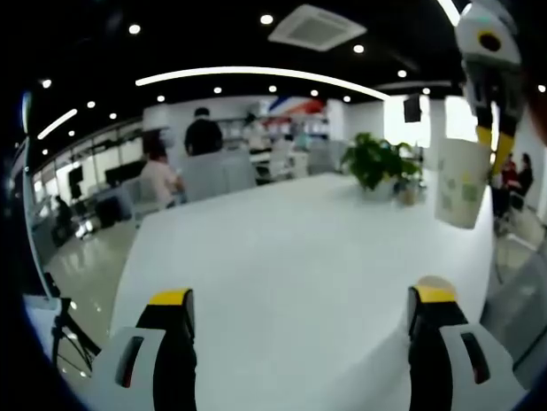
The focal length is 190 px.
For the surface at <258, 166> versus the surface at <153, 172>, closer to the camera is the surface at <153, 172>.
Along the camera's viewing axis, the surface at <435, 293> is 0.06 m out.
Of the surface at <400, 267> and the surface at <428, 318>, the camera is closer to the surface at <428, 318>.
